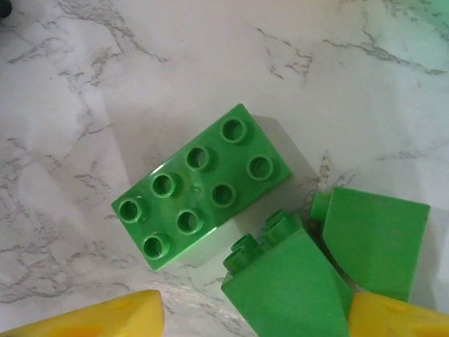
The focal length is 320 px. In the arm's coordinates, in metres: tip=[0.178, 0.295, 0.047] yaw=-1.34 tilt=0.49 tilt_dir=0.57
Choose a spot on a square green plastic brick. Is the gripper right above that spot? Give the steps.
Square green plastic brick: pixel (373, 232)
Going straight down, the gripper lands at: (260, 304)
Error right in the image ~ 0.033 m
Error up in the image ~ 0.023 m
Image right, in the arm's axes = (cos(yaw), sin(yaw)) = (cos(-1.34), sin(-1.34)) = (0.229, -0.973)
Image up, in the arm's axes = (-sin(yaw), cos(yaw)) = (0.973, 0.229)
Move = error right * image right + error up * image up = 0.033 * (0.229, -0.973) + 0.023 * (0.973, 0.229) = (0.030, -0.027) m
Target = tip + move = (0.178, 0.295) + (0.030, -0.027) = (0.208, 0.268) m
Distance to move = sqrt(0.030**2 + (-0.027)**2) = 0.040 m
Lined up (within 0.02 m)? 0.040 >= 0.02, so no
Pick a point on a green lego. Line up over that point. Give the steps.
Green lego: pixel (230, 164)
Going straight down, the gripper lands at: (260, 304)
Error right in the image ~ -0.013 m
Error up in the image ~ 0.044 m
Image right, in the arm's axes = (cos(yaw), sin(yaw)) = (cos(-1.34), sin(-1.34)) = (0.229, -0.973)
Image up, in the arm's axes = (-sin(yaw), cos(yaw)) = (0.973, 0.229)
Move = error right * image right + error up * image up = -0.013 * (0.229, -0.973) + 0.044 * (0.973, 0.229) = (0.040, 0.023) m
Target = tip + move = (0.178, 0.295) + (0.040, 0.023) = (0.218, 0.318) m
Distance to move = sqrt(0.040**2 + 0.023**2) = 0.046 m
Already lined up (within 0.02 m)? 0.046 >= 0.02, so no
